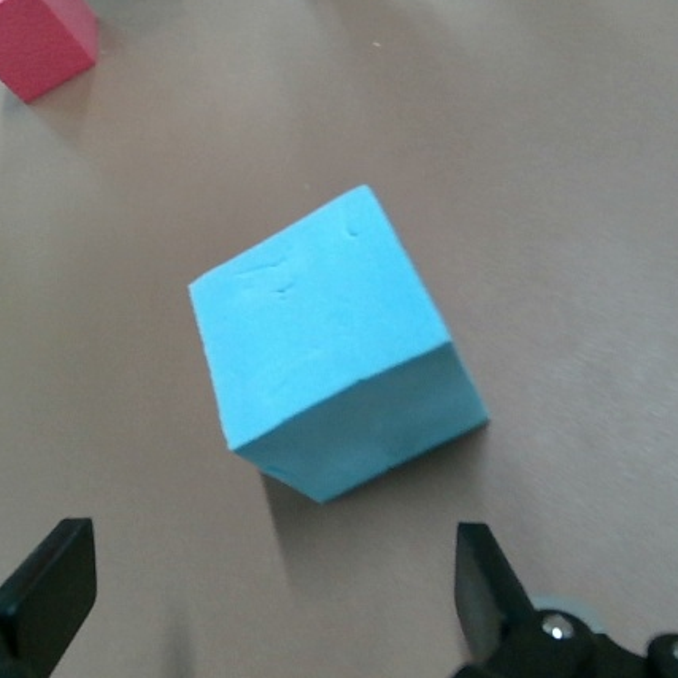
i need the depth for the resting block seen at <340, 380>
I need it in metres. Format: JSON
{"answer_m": 0.156}
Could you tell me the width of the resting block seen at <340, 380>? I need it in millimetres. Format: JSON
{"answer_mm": 63}
